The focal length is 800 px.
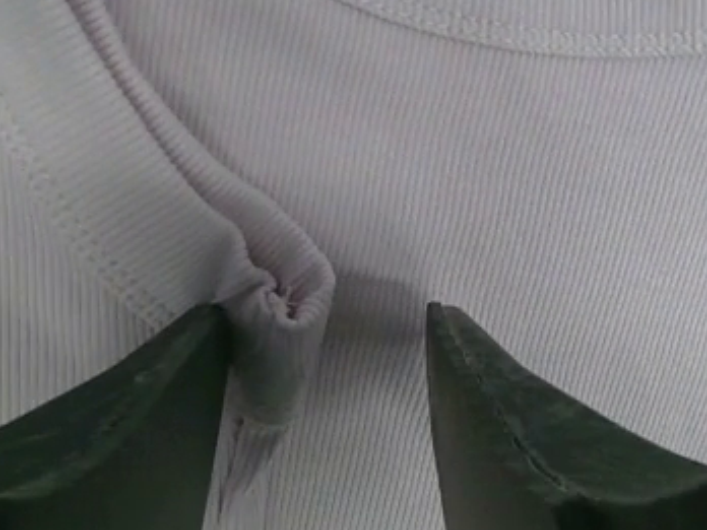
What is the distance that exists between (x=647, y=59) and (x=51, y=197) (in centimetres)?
11.5

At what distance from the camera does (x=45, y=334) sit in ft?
0.480

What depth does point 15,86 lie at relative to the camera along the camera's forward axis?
0.132 m

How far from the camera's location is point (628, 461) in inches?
2.95

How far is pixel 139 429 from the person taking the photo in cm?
9.4

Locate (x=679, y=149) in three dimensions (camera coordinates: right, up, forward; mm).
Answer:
(67, 24, 161)

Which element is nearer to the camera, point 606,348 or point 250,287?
point 250,287

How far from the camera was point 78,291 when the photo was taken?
0.146 m

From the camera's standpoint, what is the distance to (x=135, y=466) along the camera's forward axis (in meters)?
0.093

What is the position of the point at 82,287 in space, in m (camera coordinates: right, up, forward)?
(-0.050, -0.004, 0.146)

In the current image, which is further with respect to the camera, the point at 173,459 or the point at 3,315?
the point at 3,315

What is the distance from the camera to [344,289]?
0.155 m

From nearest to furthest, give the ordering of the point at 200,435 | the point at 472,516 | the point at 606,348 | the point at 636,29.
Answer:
the point at 472,516 < the point at 200,435 < the point at 636,29 < the point at 606,348

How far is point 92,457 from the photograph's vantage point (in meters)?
0.080

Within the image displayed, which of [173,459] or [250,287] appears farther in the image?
[250,287]

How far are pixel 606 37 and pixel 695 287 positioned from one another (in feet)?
0.196

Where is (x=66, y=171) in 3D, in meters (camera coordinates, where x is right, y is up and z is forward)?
(-0.050, 0.016, 0.137)

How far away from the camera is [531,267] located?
161 millimetres

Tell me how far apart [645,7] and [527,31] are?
2.5 cm

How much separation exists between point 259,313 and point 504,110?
60mm

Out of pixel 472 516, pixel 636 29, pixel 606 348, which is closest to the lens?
pixel 472 516

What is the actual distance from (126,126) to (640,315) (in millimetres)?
113

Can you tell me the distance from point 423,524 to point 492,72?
9.5 centimetres
